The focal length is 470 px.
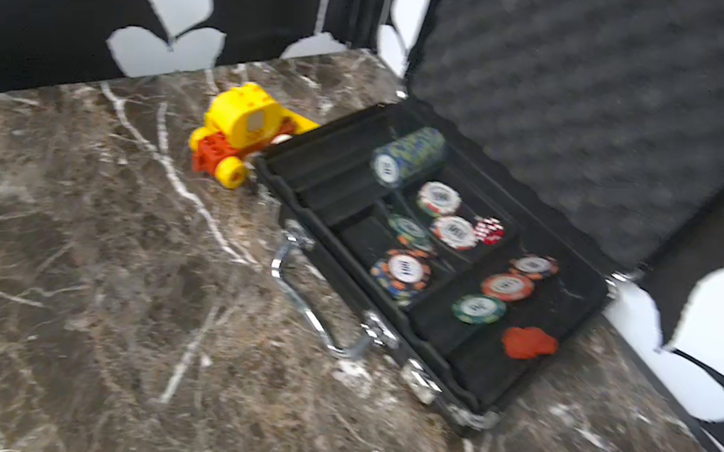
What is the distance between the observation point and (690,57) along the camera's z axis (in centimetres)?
36.4

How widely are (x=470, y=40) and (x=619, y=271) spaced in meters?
0.24

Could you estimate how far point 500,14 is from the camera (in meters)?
0.45

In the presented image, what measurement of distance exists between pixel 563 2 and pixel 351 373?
32.2 centimetres

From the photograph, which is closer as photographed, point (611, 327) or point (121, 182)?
point (121, 182)

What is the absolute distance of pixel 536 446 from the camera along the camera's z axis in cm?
35.5

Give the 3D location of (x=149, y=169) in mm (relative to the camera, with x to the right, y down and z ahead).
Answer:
(-208, -50, 441)

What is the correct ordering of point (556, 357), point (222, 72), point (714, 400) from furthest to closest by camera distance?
point (222, 72)
point (714, 400)
point (556, 357)

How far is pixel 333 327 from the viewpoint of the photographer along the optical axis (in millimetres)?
378

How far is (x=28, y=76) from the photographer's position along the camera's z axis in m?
0.51

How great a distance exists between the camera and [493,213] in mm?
478

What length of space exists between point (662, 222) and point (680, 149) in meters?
0.06

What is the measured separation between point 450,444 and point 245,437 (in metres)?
0.15

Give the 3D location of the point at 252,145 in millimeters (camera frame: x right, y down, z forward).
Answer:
(-108, -71, 454)

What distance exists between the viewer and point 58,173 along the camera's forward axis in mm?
410

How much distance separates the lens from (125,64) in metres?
0.56

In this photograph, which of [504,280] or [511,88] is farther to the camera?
[511,88]

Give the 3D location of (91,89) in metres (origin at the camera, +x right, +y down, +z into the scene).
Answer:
(-0.295, -0.136, 0.493)

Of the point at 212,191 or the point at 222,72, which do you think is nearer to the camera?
the point at 212,191

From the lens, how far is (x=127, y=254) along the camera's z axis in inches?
14.72

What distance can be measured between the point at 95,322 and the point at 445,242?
1.001 ft

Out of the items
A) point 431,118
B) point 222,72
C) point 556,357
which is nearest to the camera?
point 556,357

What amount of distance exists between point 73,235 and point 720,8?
49.4 cm
